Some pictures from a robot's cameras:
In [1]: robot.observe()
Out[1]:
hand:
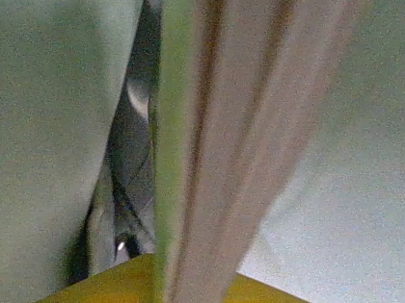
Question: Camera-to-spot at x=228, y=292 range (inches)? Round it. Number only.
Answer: 3

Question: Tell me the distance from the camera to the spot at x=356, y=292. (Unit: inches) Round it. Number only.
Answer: 7

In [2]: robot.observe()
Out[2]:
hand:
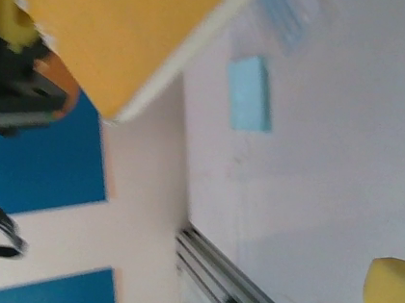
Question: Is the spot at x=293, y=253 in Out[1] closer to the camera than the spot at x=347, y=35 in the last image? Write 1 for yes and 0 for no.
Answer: 1

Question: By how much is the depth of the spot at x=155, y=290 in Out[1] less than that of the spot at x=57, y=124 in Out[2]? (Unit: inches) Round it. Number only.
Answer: 21

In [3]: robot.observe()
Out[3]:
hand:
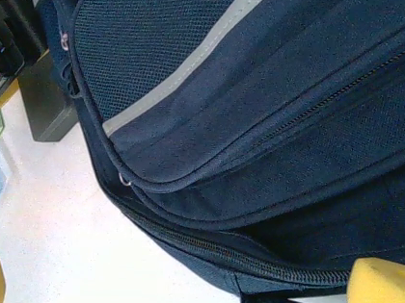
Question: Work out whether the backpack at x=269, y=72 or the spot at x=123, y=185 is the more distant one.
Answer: spot at x=123, y=185

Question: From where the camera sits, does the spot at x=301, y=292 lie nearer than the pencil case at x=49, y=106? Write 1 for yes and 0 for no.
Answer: 1

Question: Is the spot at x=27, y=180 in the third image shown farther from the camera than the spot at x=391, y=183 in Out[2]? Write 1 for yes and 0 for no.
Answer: 1

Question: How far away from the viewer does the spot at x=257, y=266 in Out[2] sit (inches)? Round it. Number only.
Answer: 18

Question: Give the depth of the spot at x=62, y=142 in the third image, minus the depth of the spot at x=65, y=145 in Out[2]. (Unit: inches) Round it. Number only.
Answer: -9

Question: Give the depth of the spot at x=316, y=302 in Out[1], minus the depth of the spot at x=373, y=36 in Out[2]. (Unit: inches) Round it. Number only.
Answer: -2

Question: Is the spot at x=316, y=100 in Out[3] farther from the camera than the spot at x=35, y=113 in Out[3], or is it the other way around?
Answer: spot at x=35, y=113 in Out[3]

